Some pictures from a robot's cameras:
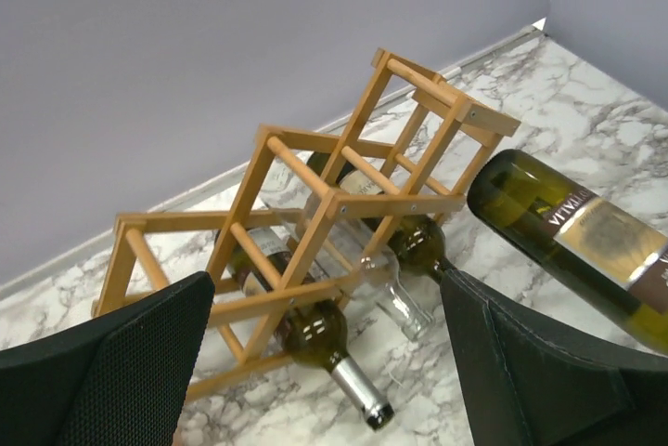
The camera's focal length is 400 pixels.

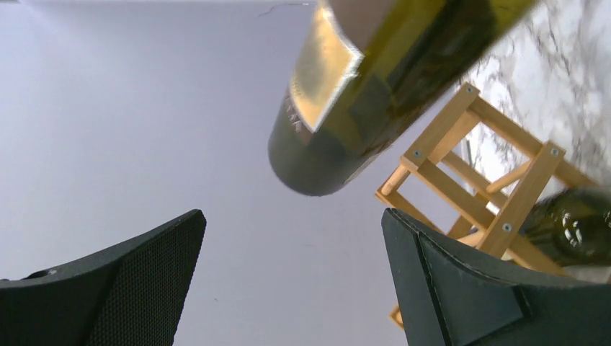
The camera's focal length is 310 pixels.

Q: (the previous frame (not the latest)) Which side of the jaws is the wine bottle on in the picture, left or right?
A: Right
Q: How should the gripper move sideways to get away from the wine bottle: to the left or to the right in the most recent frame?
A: Left
